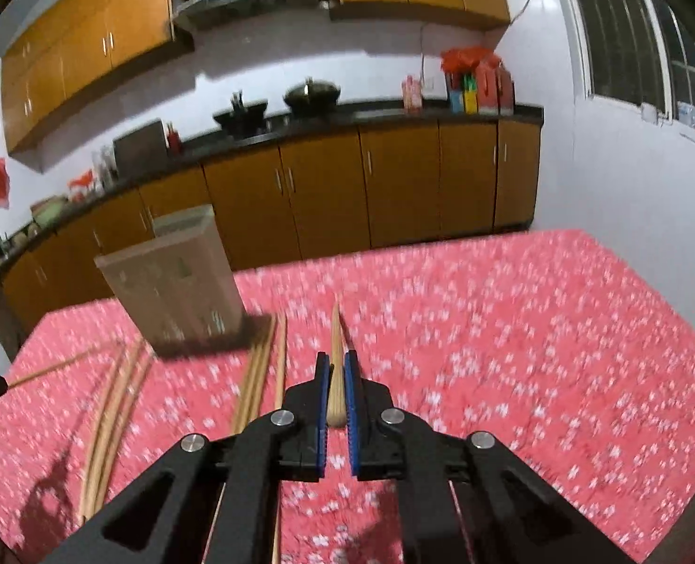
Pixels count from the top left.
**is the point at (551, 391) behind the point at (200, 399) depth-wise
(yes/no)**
no

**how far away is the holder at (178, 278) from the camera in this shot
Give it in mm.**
approx. 242 millimetres

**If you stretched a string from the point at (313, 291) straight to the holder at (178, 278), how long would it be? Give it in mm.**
approx. 179 millimetres

